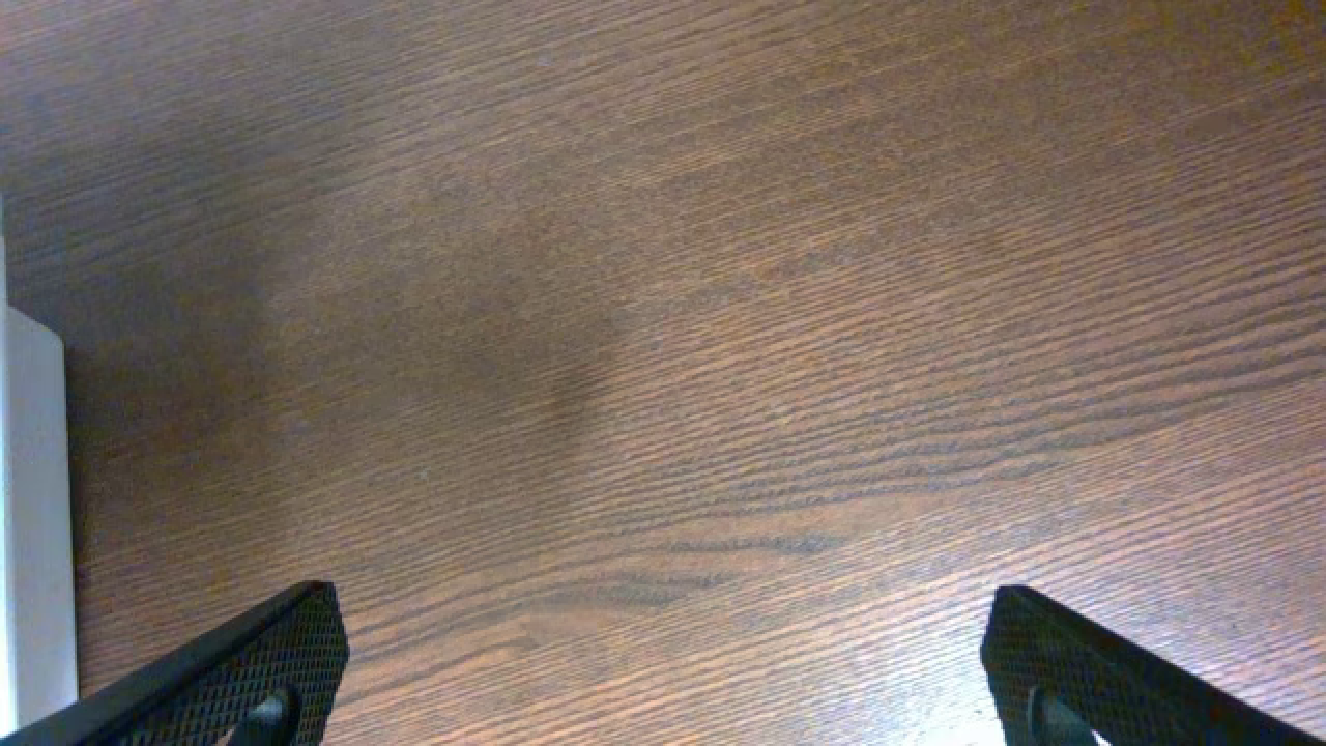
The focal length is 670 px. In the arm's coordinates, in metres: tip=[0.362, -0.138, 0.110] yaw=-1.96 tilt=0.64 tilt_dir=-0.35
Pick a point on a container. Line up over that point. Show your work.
Container: pixel (32, 519)
Going straight down, the gripper lands at: (669, 563)
Error right in the picture ~ -0.191 m
Error up in the picture ~ 0.012 m
Picture right, in the arm's axes = (cos(yaw), sin(yaw)) = (cos(-1.96), sin(-1.96)) = (-0.379, -0.925)
Picture up, in the arm's axes = (-sin(yaw), cos(yaw)) = (0.925, -0.379)
Move = error right * picture right + error up * picture up = -0.191 * (-0.379, -0.925) + 0.012 * (0.925, -0.379) = (0.083, 0.172) m
New position = tip + move = (0.362, -0.138) + (0.083, 0.172) = (0.445, 0.034) m
Distance to move = sqrt(0.083**2 + 0.172**2) = 0.191 m
Lined up before the move (within 0.02 m)? 0.191 >= 0.02, so no
